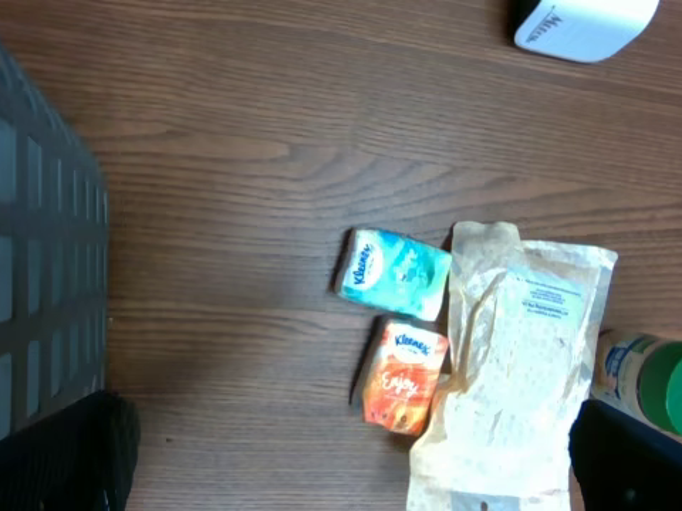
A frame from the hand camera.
If you trim the photo inward from its right edge, which gets cut off first, the blue tissue pack @ (394, 271) or the green-lidded jar @ (668, 381)? The green-lidded jar.
If someone said the green-lidded jar @ (668, 381) is to the right of the blue tissue pack @ (394, 271) in this photo, would they be right? Yes.
